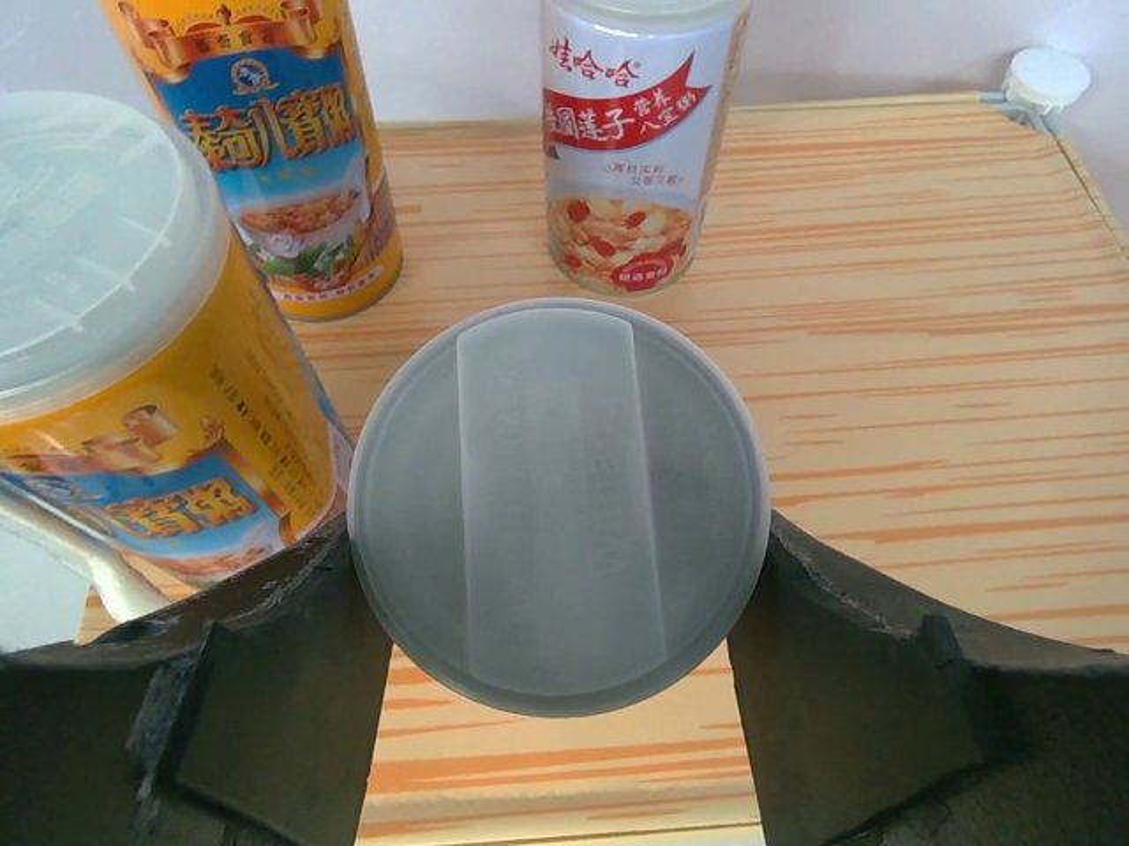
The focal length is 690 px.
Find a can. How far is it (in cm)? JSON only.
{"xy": [641, 71], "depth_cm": 19.8}
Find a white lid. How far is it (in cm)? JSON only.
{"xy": [115, 237], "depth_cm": 11.0}
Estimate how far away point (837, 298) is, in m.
0.281
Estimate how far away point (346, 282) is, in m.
0.263
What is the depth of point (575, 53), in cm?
20.1
